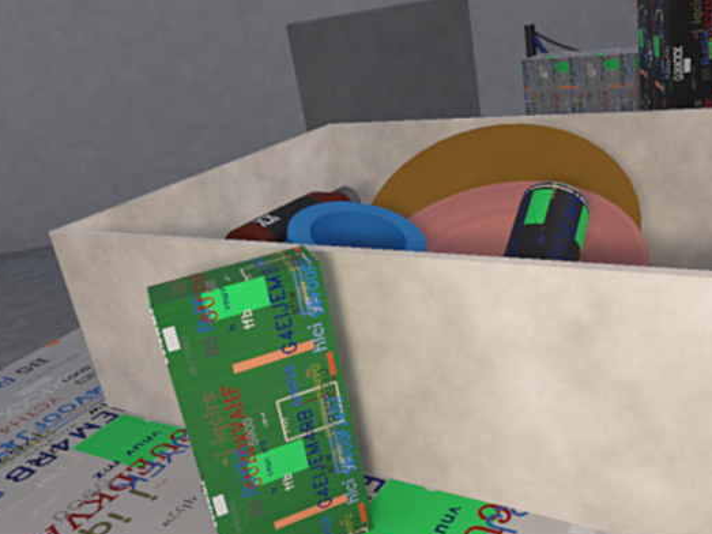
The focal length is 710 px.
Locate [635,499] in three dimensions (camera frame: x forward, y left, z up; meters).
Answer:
(0.395, -0.159, -0.132)

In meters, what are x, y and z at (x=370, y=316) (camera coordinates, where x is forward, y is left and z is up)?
(0.454, -0.010, -0.031)

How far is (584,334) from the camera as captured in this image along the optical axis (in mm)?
372

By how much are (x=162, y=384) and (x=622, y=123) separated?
1.645ft

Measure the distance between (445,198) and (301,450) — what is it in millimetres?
311

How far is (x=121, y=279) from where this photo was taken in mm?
589

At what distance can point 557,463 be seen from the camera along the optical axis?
1.365 feet

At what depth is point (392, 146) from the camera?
0.865m

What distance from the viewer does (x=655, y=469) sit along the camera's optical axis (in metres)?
0.380

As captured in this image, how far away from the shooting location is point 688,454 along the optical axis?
365mm

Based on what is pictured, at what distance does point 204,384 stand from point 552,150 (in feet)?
1.328

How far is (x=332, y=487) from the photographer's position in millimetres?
439

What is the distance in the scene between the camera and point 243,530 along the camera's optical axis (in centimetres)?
42.8

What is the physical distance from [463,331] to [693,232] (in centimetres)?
40.5

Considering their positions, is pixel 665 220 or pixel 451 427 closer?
pixel 451 427

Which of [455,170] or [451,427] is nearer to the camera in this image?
[451,427]
